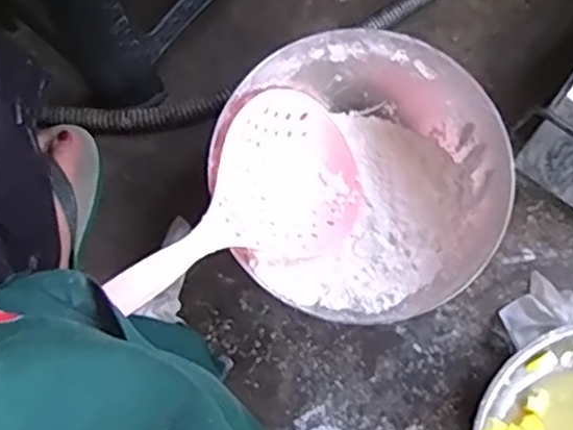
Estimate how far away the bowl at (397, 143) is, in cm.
70.2
